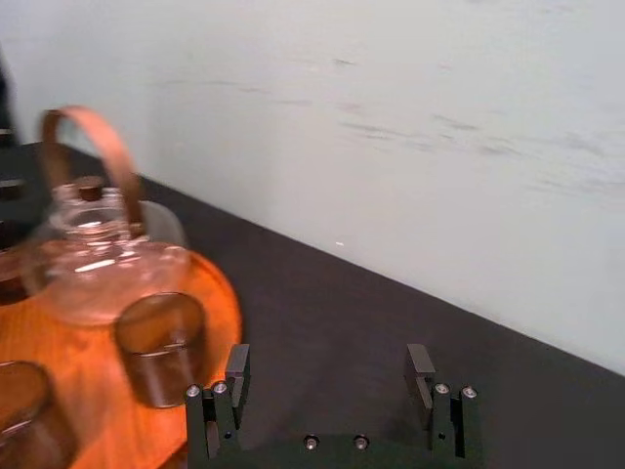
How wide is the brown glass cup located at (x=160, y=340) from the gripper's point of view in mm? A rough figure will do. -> 57 millimeters
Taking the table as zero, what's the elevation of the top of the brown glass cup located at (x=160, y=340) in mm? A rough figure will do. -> 63 millimeters
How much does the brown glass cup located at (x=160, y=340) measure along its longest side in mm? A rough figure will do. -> 84 millimeters
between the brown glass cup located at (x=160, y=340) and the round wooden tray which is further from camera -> the brown glass cup
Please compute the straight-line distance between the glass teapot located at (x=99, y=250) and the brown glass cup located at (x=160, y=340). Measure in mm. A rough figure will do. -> 95 millimeters
